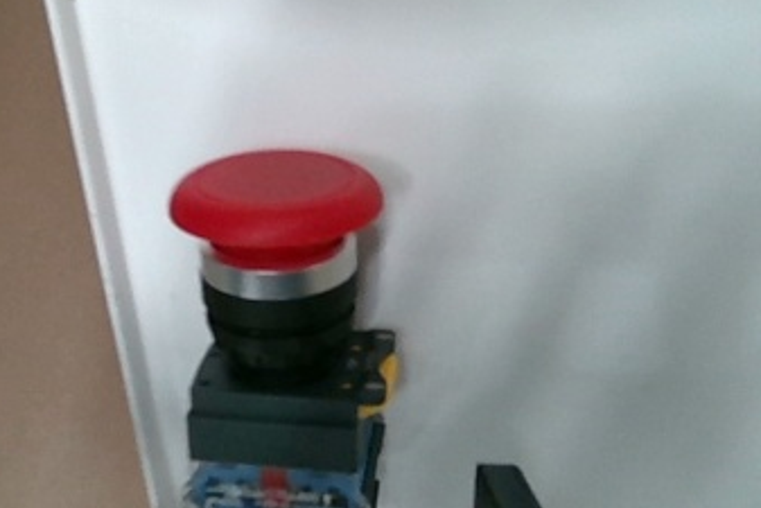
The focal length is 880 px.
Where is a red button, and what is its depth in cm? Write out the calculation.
Location: (269, 208)
Opposite edges: (172, 209), (380, 209)
Size in pixels = 380 - 172 = 208 px
Physical size ≈ 4.2 cm
Distance = focal length · physical size / size in pixels = 880 · 4.2 / 208 = 17.8 cm
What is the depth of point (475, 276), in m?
0.198
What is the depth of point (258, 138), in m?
0.200
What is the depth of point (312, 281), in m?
0.177
